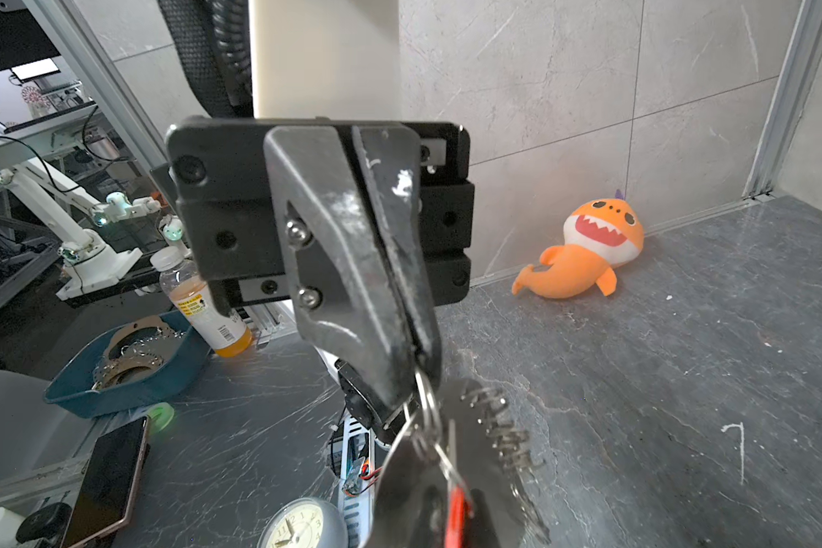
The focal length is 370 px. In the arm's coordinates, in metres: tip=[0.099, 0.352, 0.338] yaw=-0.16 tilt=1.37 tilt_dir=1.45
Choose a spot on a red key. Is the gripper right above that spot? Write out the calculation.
Red key: pixel (455, 524)
Going straight down, the gripper lands: below the picture
Gap right in the picture ≈ 0.003 m
Gap up in the picture ≈ -0.010 m (as if seen from straight overhead; perspective puts the point's pixel above the landing spot)
Picture right, in the arm's axes = (cos(yaw), sin(yaw)) = (cos(-0.16), sin(-0.16)) = (0.987, -0.159)
Picture up, in the arm's axes = (-sin(yaw), cos(yaw)) = (0.159, 0.987)
Move = gap right × picture right + gap up × picture up = 0.003 × (0.987, -0.159) + (-0.010) × (0.159, 0.987) = (0.001, -0.010) m
Goal = tip + move = (0.099, 0.352) + (0.001, -0.010) = (0.100, 0.342) m
Length of the move = √(0.001² + (-0.010)²) = 0.010 m
Lined up (within 0.02 m)? 0.010 < 0.02, so yes
